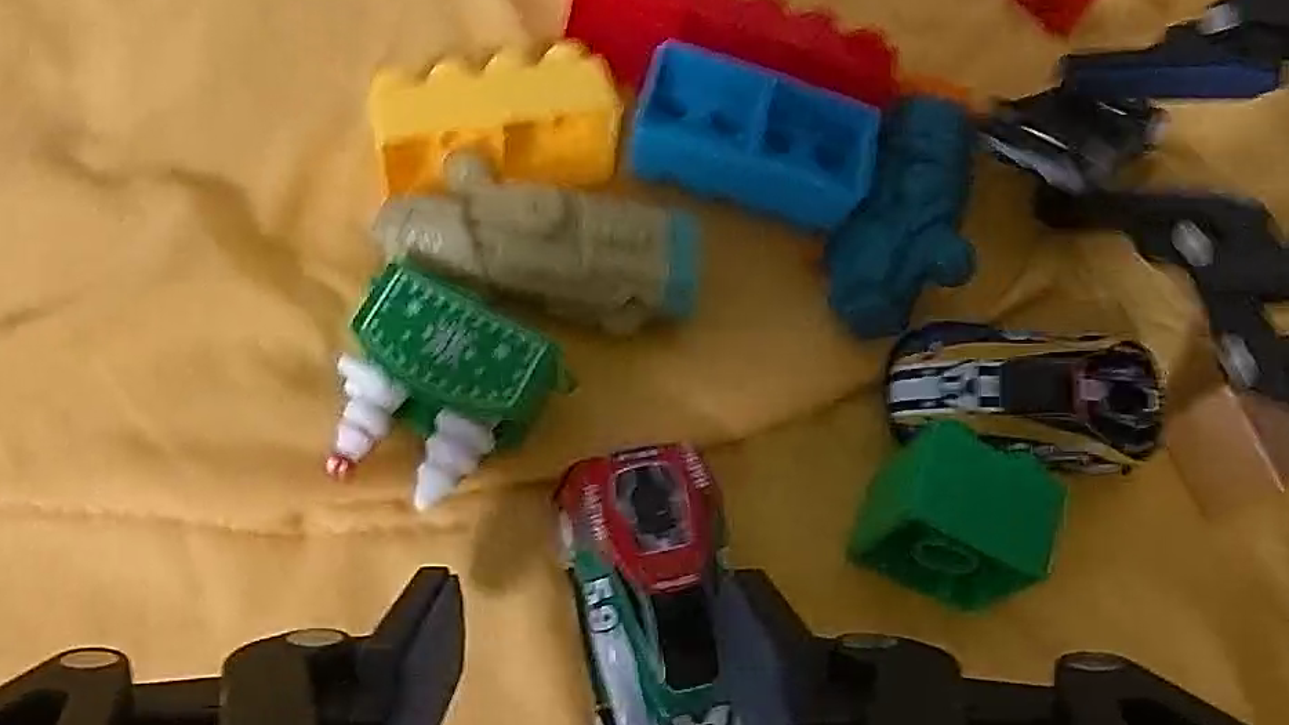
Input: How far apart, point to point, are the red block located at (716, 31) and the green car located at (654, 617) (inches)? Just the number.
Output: 4.9
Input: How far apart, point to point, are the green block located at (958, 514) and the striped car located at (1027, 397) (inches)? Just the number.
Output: 1.5
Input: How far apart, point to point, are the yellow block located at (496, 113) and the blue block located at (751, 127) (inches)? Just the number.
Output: 2.1
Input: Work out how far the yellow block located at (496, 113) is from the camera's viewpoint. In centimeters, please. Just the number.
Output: 19.9
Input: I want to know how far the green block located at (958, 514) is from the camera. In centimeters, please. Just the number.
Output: 17.4
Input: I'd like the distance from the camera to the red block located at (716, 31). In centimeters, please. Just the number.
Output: 21.3
